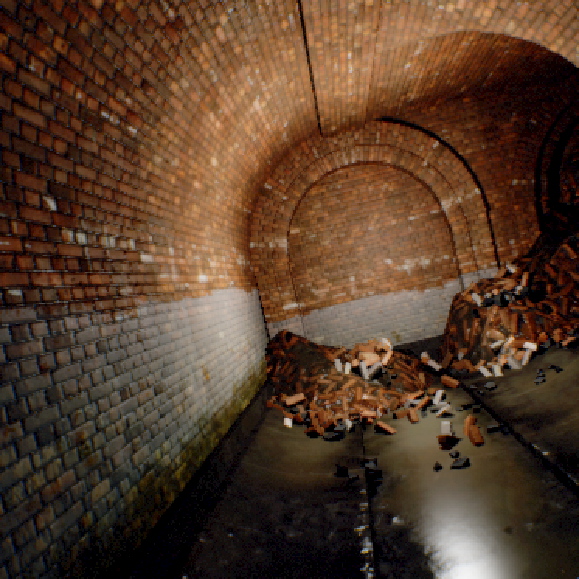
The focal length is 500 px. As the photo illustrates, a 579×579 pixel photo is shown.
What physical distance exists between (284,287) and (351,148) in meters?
2.93

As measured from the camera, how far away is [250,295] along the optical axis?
8856 mm

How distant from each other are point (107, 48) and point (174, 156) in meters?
1.67

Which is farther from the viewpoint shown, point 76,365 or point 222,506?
point 222,506

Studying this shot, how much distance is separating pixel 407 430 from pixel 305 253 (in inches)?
180

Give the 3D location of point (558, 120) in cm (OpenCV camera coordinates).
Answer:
(499, -312, 899)

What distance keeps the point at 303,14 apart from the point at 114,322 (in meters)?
3.52

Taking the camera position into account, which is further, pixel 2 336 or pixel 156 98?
pixel 156 98

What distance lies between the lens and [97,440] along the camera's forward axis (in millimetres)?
3112

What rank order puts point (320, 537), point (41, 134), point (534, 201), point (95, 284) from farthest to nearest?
point (534, 201), point (320, 537), point (95, 284), point (41, 134)

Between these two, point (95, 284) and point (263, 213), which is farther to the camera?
point (263, 213)

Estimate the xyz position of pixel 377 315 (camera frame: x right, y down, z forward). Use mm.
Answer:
(1790, 539, 9764)

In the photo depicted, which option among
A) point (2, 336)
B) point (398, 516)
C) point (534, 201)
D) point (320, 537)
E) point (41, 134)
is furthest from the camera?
point (534, 201)

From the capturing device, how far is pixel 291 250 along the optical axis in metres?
9.93

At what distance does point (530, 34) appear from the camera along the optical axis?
4880mm

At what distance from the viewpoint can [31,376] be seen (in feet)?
8.75

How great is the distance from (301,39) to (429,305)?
18.6ft

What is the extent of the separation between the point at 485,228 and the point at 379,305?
8.02 feet

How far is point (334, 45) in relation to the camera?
5.79 m

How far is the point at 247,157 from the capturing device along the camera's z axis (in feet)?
25.1

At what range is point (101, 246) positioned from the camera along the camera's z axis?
12.2ft

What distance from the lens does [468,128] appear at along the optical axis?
9.16m

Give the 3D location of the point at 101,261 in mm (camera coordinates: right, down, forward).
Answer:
(-1328, -192, 3673)
